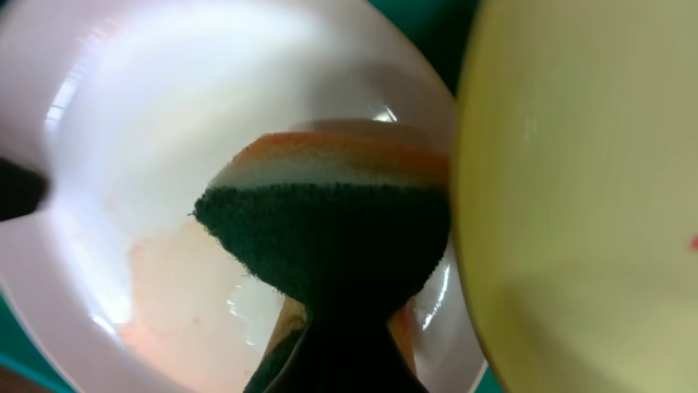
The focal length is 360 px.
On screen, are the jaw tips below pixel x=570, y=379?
no
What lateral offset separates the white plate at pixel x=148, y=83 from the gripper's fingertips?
0.067 metres to the left
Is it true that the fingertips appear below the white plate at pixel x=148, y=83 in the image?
yes
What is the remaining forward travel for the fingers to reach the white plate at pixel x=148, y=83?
0.052 metres
